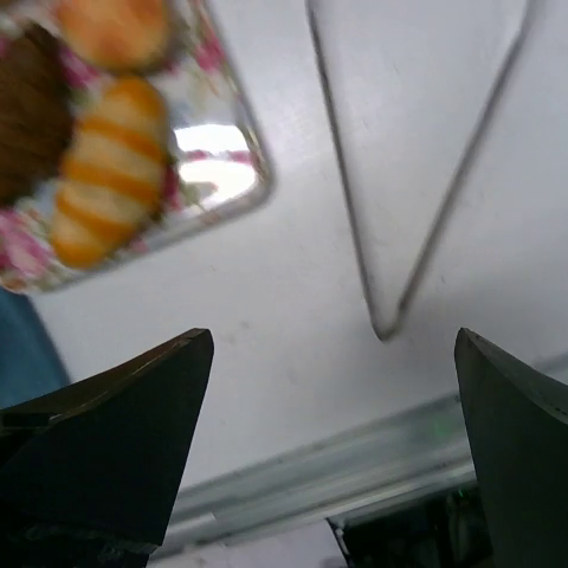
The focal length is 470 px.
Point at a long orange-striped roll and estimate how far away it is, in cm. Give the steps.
Pixel: (113, 165)
Opposite edges: (99, 261), (125, 77)
Size in the image = √((125 - 99)² + (261 - 77)²) = 186 px
Physical size ≈ 11.8 cm
Depth = focal length · physical size / size in the image = 470 · 11.8 / 186 = 29.8 cm
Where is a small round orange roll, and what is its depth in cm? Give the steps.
Pixel: (118, 36)
Opposite edges: (62, 36), (170, 36)
Size in the image = 170 - 62 = 108 px
Physical size ≈ 6.2 cm
Depth = focal length · physical size / size in the image = 470 · 6.2 / 108 = 27.0 cm
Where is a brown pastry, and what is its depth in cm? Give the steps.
Pixel: (21, 109)
Opposite edges: (22, 34), (22, 195)
Size in the image = 195 - 34 = 161 px
Physical size ≈ 10.1 cm
Depth = focal length · physical size / size in the image = 470 · 10.1 / 161 = 29.5 cm
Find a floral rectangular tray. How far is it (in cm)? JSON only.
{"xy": [215, 182], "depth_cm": 32.0}
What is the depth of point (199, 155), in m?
0.317
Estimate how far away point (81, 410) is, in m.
0.083
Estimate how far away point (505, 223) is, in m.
0.323
